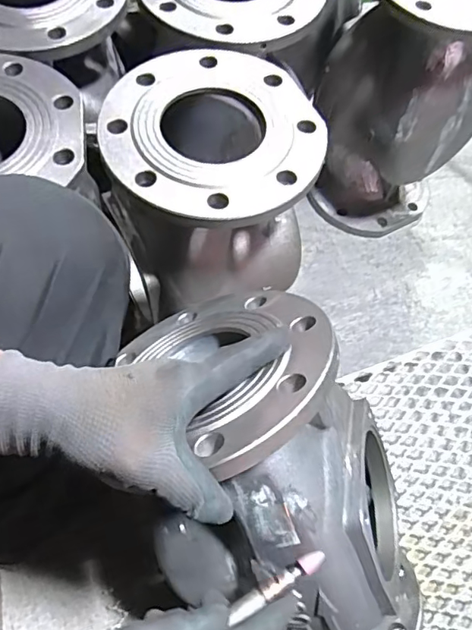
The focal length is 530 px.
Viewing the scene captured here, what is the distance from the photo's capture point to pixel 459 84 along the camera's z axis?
70.7cm

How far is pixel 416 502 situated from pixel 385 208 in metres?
0.493

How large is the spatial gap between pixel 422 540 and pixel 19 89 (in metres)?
0.707

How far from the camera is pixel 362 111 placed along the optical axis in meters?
0.793

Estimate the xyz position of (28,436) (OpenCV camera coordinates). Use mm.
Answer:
(-117, 69, 289)

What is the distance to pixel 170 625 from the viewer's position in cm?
31.1

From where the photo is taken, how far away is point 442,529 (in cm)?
69.3

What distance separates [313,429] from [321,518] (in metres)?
0.065

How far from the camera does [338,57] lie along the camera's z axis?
769 millimetres

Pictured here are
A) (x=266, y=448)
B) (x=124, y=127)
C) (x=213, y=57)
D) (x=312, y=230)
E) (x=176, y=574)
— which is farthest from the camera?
(x=312, y=230)

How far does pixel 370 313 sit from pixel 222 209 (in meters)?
0.458

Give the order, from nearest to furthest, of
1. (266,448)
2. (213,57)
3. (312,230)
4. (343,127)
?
(266,448)
(213,57)
(343,127)
(312,230)

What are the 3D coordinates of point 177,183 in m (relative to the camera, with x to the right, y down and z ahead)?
(-0.052, -0.116, 0.489)

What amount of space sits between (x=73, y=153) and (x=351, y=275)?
530 millimetres

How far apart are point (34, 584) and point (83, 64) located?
2.112 feet

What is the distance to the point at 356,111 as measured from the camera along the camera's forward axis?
796 mm

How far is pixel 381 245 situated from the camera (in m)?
0.926

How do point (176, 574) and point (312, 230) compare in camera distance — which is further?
point (312, 230)

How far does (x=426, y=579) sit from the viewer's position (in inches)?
26.16

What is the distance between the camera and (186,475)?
29.7 centimetres

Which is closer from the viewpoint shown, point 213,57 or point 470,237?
point 213,57

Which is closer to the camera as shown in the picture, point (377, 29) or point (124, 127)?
point (124, 127)

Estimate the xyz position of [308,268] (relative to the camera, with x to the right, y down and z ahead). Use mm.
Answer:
(118, -73, 890)
